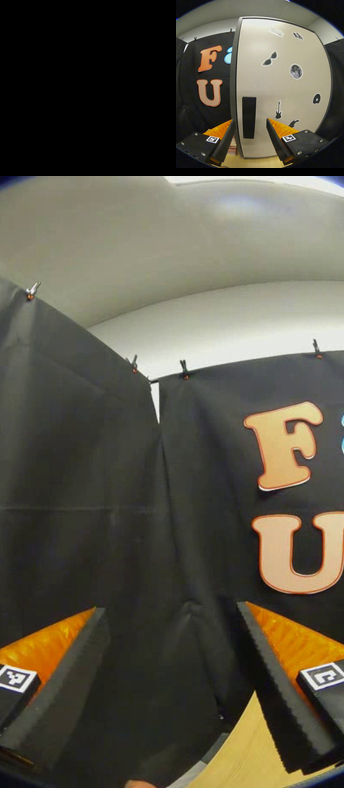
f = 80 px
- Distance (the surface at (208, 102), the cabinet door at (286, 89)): 72.2 cm
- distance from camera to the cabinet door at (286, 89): 19.0 cm
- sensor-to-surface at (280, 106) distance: 18.8 cm
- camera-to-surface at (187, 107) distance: 51.6 cm
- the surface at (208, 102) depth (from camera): 58.4 cm
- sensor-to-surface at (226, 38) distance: 62.0 cm
